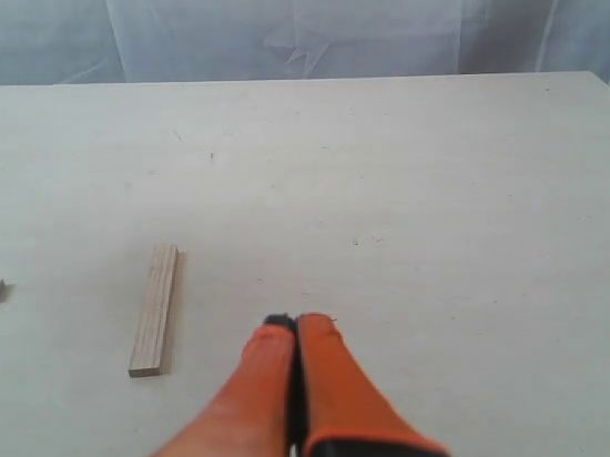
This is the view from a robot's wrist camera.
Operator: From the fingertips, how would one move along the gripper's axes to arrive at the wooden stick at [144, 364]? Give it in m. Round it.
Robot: left: 0.09, down: 0.12, forward: 0.17
